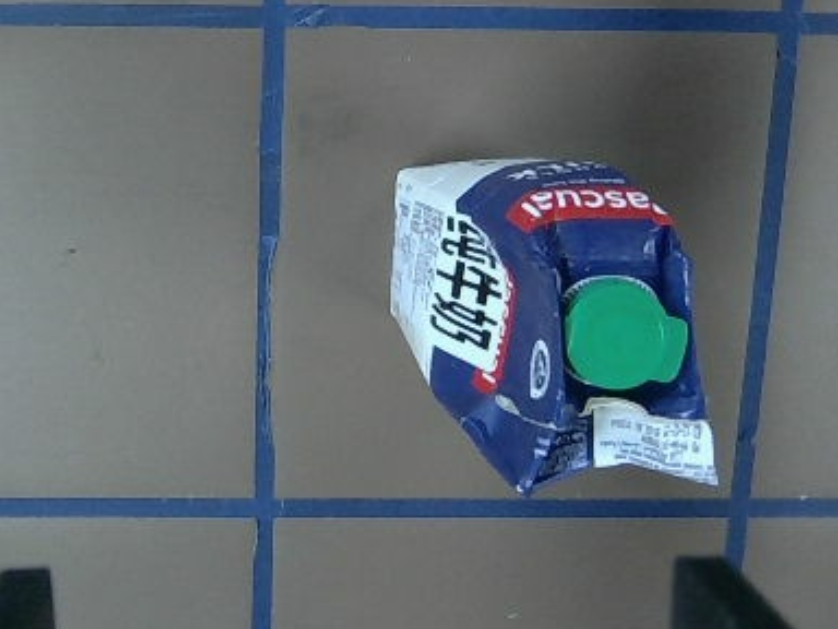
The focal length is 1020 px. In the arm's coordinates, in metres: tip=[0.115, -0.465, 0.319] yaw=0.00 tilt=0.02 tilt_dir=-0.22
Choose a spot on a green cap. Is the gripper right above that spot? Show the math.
Green cap: pixel (623, 339)
Spot straight below the gripper: (296, 262)
Error right in the picture ≈ 0.088 m
Error up in the picture ≈ 0.005 m (measured in the arm's xy plane; from this camera angle, the point appears below the landing spot)
Picture right, in the arm's axes = (cos(yaw), sin(yaw)) = (cos(0.00), sin(0.00)) = (1.000, 0.000)
Picture up, in the arm's axes = (-sin(yaw), cos(yaw)) = (0.000, 1.000)
Move = error right × picture right + error up × picture up = 0.088 × (1.000, 0.000) + 0.005 × (0.000, 1.000) = (0.088, 0.005) m
New position = tip + move = (0.115, -0.465) + (0.088, 0.005) = (0.203, -0.460) m
Length of the move = √(0.088² + 0.005²) = 0.088 m
Lined up (within 0.02 m)? 0.088 ≥ 0.02, so no
